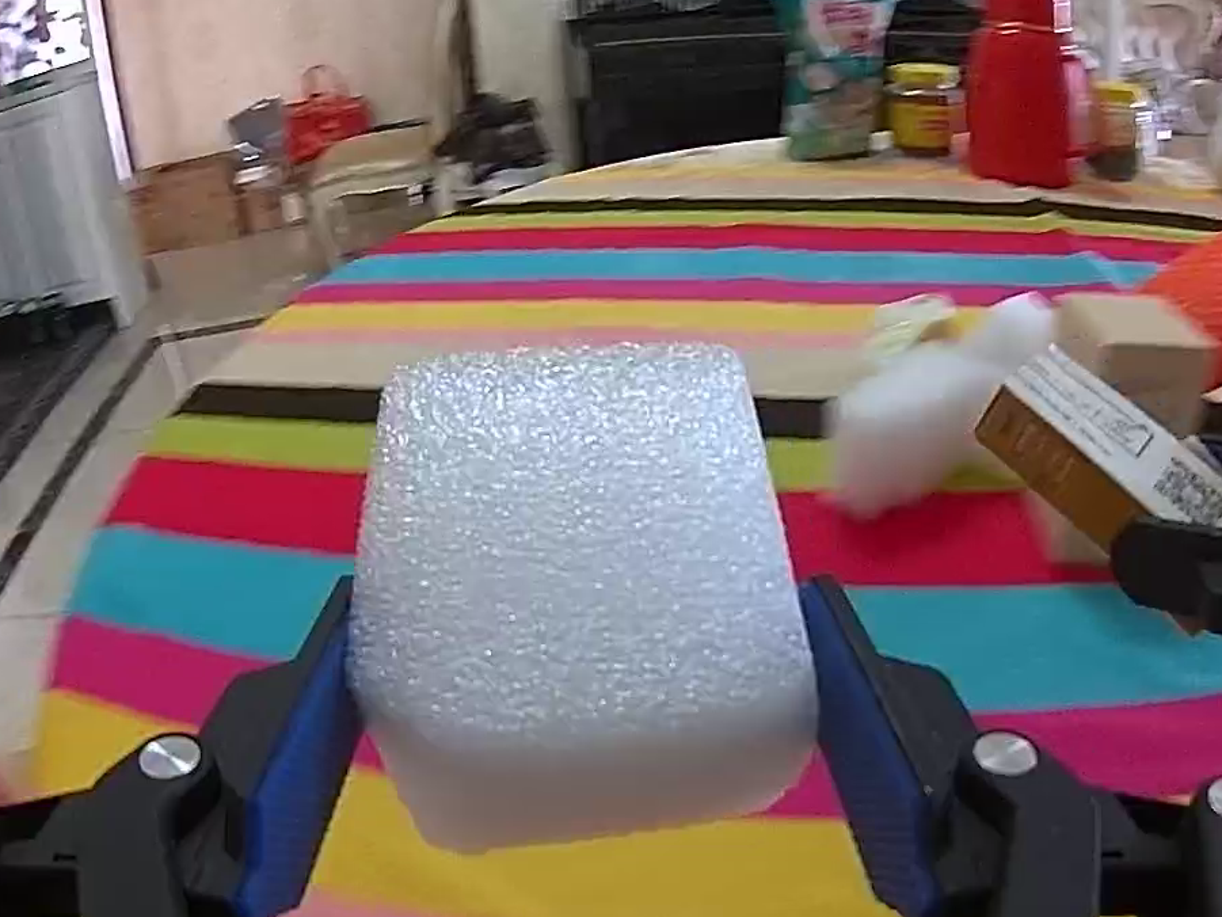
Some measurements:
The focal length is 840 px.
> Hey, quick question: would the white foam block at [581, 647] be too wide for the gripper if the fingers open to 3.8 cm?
yes
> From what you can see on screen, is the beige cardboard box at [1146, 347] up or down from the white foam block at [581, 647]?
up
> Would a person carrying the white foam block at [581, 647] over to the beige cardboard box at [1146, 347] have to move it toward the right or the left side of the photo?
right
